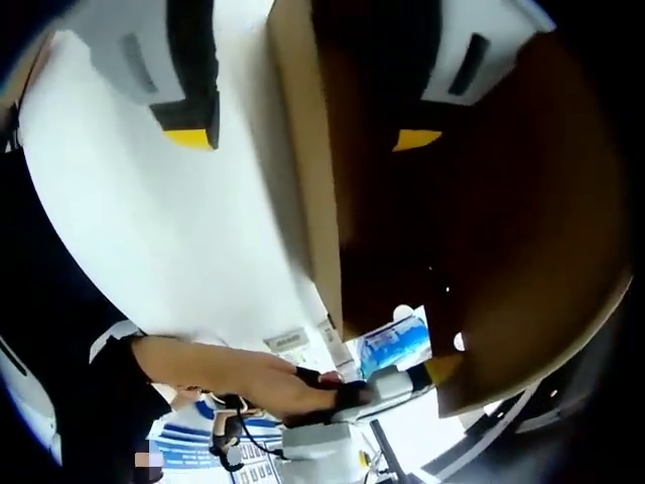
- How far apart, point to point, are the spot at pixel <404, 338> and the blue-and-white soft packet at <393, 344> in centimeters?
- about 2.0 centimetres
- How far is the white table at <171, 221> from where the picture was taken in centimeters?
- about 16.8 centimetres
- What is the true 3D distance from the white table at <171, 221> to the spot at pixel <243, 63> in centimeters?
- about 15.1 centimetres
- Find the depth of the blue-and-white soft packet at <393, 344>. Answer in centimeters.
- about 27.2 centimetres
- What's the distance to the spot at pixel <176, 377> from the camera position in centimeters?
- about 19.6 centimetres
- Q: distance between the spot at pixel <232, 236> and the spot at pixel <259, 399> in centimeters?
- about 16.4 centimetres
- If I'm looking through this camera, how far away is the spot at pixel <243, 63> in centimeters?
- about 11.5 centimetres
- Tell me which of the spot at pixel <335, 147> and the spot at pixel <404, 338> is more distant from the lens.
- the spot at pixel <404, 338>
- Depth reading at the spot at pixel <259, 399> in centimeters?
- about 15.7 centimetres
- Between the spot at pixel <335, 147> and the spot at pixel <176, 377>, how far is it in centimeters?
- about 33.3 centimetres
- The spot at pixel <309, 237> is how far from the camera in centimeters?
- about 21.1 centimetres
